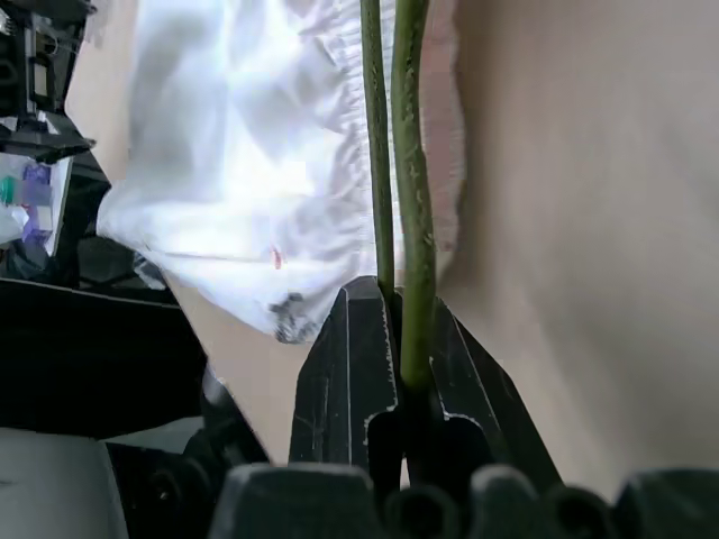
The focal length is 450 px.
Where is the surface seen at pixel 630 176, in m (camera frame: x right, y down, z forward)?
(0.077, -0.025, 0.121)

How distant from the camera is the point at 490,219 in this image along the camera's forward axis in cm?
14.9

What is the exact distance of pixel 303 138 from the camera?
0.190 m

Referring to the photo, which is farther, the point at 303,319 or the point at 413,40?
the point at 303,319

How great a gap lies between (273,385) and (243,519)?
17.6 centimetres

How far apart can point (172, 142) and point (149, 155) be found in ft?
0.097

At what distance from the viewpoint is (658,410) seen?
0.112 metres

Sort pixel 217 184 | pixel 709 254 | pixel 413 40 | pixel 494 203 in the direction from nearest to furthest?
pixel 413 40, pixel 709 254, pixel 494 203, pixel 217 184

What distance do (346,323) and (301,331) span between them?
0.102m

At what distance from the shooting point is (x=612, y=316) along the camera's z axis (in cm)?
12.1

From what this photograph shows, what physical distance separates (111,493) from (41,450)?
6.0cm

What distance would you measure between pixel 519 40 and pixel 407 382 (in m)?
0.131

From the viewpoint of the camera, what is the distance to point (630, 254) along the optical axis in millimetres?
119

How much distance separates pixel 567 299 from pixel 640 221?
0.028 m

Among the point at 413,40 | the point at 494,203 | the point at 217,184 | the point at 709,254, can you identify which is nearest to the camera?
the point at 413,40

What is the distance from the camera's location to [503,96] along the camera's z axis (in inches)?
5.80

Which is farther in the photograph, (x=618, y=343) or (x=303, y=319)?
(x=303, y=319)

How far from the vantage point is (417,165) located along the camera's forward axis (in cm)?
6.1

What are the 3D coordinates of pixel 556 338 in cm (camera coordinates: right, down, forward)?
(6.1, 2.1, 13.1)

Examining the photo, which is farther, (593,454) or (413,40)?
(593,454)

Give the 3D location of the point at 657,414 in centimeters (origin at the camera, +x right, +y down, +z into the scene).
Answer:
(7.9, 3.8, 11.2)

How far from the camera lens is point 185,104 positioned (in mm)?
284

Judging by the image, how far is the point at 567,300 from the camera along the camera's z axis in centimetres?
12.9
